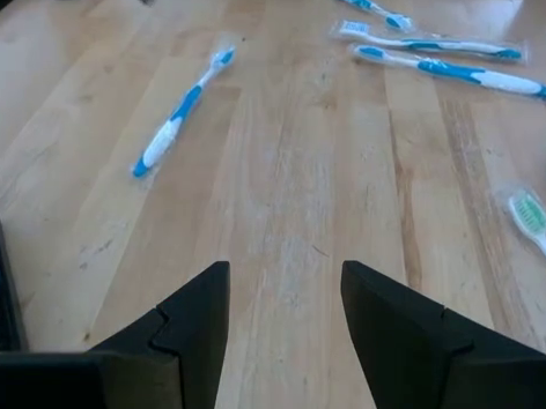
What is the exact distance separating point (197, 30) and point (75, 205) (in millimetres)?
270

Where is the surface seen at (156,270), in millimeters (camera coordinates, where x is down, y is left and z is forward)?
(44, 76, 240)

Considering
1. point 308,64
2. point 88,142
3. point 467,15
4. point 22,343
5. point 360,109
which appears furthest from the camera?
point 467,15

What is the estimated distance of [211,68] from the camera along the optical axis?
0.383m

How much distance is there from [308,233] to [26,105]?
30.0 cm

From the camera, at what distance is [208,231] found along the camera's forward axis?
0.260 m

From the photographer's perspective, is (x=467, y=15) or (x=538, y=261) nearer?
(x=538, y=261)

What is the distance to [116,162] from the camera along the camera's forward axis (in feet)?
0.989

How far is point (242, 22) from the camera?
0.449 meters

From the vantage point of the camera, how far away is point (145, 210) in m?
0.271

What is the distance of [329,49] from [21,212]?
0.337 meters

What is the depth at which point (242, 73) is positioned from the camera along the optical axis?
1.257ft

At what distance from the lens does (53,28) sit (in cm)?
44.1

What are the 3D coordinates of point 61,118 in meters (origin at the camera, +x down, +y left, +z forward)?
(-0.080, 0.196, 0.336)

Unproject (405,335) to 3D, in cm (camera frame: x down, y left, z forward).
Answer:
(2.5, -2.5, 7.3)

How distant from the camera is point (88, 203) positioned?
27.4cm

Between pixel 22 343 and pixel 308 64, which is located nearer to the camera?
pixel 22 343

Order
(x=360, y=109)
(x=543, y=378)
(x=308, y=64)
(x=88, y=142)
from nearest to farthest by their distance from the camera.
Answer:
1. (x=543, y=378)
2. (x=88, y=142)
3. (x=360, y=109)
4. (x=308, y=64)

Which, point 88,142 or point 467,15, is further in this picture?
point 467,15

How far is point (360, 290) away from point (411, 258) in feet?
0.567

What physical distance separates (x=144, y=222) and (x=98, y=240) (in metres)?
0.033

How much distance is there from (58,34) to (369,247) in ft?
1.424

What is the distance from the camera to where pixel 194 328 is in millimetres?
66
